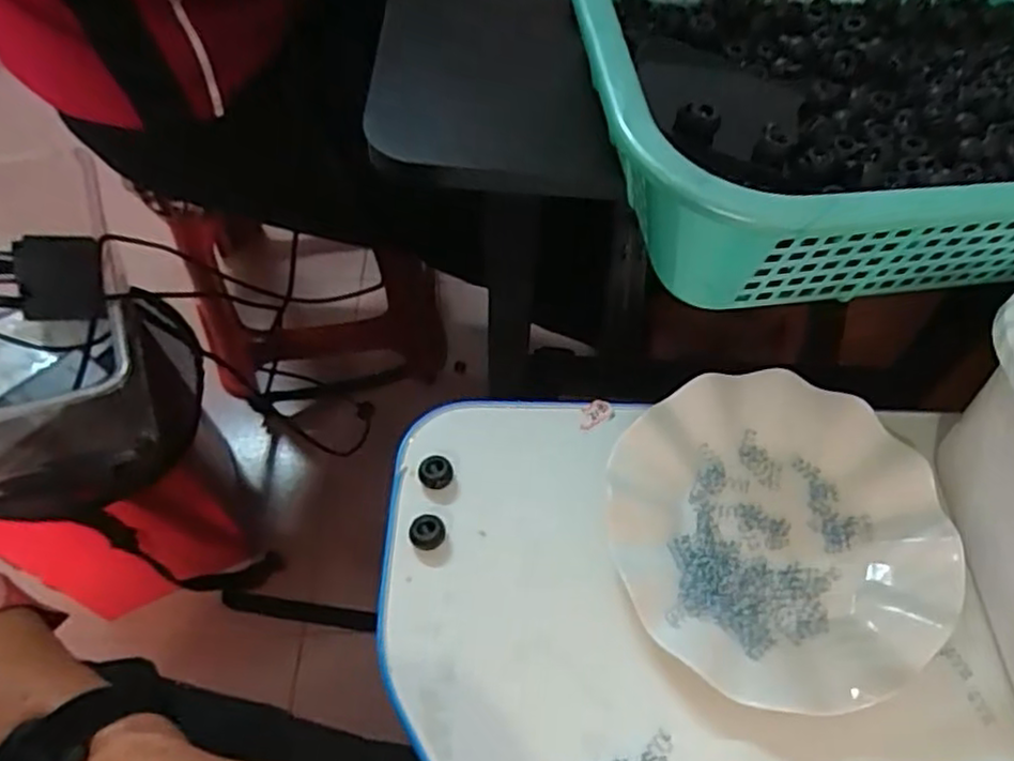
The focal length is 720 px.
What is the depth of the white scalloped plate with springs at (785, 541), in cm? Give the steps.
Edge pixels: (611, 541), (962, 541)
Real size ≈ 18.6 cm
Apparent size = 962 - 611 = 351 px
Distance from the camera = focal length * real size / apparent size = 720 * 18.6 / 351 = 38.2 cm
